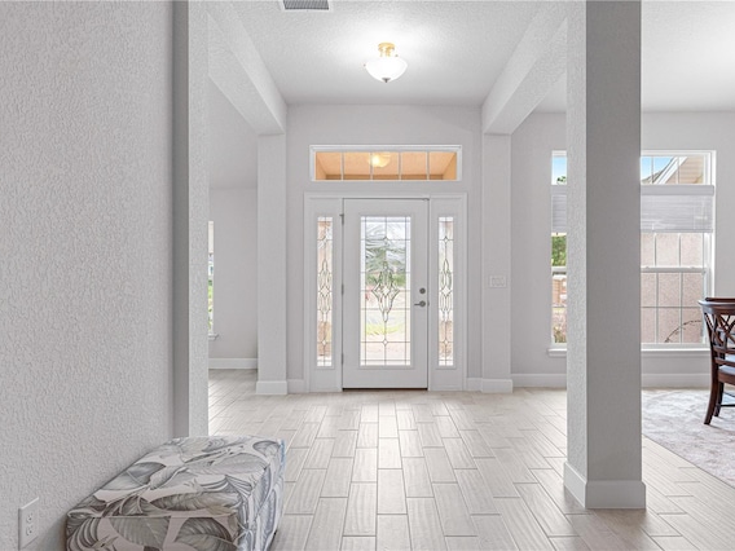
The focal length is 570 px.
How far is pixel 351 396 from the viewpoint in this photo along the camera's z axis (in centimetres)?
552

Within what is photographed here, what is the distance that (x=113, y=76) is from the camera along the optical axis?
2157mm

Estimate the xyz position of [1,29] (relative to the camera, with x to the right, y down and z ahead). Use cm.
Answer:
(-98, -66, 157)

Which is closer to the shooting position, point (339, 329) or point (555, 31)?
point (555, 31)

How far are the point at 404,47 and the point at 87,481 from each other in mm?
3574

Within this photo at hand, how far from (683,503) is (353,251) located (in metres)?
3.70

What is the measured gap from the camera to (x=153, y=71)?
250 cm

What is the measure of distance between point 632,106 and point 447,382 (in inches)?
141

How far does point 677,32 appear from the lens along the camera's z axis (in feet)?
13.3

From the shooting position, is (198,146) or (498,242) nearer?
(198,146)

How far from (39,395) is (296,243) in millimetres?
4131

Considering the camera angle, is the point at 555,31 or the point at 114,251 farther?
the point at 555,31

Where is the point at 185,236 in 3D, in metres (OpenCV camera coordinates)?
(-0.85, -0.18, 2.69)

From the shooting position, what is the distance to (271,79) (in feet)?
16.3

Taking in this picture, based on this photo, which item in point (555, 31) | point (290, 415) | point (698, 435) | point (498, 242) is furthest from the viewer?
point (498, 242)

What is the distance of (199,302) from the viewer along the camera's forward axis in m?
2.82

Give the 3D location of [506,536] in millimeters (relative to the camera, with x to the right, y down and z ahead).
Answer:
(599, 1123, 2459)

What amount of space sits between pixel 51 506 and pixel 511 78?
4.09 metres

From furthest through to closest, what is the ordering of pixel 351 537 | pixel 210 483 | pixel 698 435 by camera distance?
pixel 698 435 → pixel 351 537 → pixel 210 483

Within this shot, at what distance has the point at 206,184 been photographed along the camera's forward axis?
293cm

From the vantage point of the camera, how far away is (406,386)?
5.80 m

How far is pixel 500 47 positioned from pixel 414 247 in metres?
2.14

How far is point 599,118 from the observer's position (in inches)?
110
